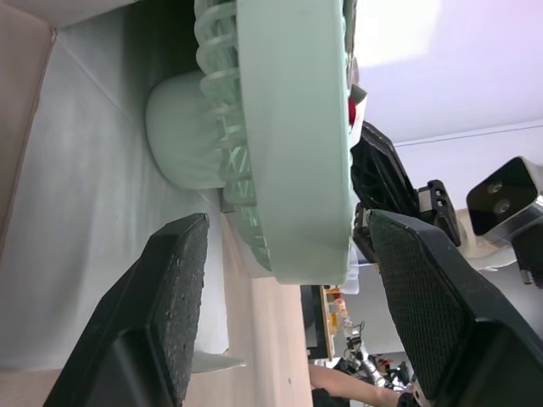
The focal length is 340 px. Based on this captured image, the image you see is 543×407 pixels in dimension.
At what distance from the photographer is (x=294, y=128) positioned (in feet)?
0.24

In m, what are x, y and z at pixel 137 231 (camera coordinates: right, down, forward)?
(-0.049, 0.010, 0.121)

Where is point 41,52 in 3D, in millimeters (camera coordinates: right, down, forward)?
(-62, -41, 89)

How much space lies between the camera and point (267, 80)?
0.237 feet

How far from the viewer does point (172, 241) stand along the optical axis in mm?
76

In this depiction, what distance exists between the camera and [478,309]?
0.188 feet

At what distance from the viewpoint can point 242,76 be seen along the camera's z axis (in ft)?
0.24

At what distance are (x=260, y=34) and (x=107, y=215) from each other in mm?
73

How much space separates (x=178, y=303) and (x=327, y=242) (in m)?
0.04

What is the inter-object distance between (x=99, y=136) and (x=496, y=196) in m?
0.21

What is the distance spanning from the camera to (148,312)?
6.0 cm

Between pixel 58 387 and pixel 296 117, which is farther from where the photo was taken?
pixel 296 117

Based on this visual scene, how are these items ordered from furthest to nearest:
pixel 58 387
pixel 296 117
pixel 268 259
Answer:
pixel 268 259, pixel 296 117, pixel 58 387

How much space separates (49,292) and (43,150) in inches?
1.44

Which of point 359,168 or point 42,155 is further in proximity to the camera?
point 359,168

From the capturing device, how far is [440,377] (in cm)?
6.4

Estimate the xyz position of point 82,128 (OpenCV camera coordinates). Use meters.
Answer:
(-0.057, -0.023, 0.100)

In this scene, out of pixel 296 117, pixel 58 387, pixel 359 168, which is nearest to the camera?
pixel 58 387

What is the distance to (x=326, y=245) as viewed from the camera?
9.2 cm

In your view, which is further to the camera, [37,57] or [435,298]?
[37,57]

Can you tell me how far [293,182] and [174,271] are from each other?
3.4 centimetres

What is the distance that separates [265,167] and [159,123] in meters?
0.07

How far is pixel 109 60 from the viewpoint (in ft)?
0.39
